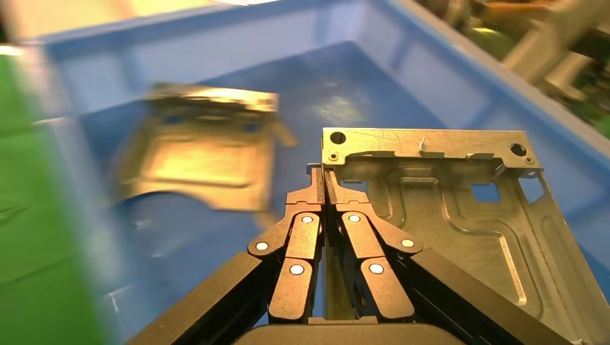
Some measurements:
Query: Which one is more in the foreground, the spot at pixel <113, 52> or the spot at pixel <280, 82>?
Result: spot at pixel <113, 52>
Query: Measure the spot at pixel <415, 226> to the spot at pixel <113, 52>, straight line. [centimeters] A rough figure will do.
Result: 27
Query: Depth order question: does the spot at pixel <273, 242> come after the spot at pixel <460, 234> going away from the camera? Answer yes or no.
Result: no
